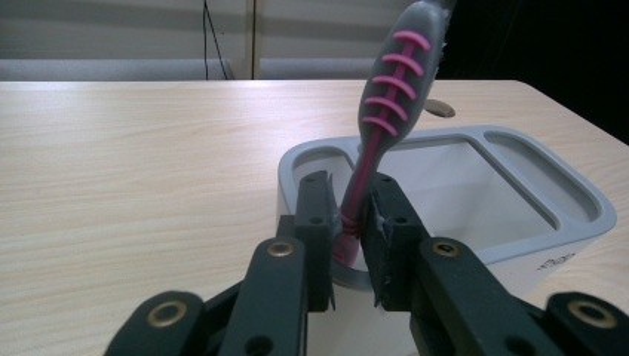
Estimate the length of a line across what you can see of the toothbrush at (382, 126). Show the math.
Physical span ~ 1.3 cm
Edges: (359, 117), (405, 136)
Apparent span = sqrt((405 - 359)**2 + (136 - 117)**2) = 50 px
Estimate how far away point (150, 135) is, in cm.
31.0
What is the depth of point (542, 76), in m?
1.20
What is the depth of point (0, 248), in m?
0.20
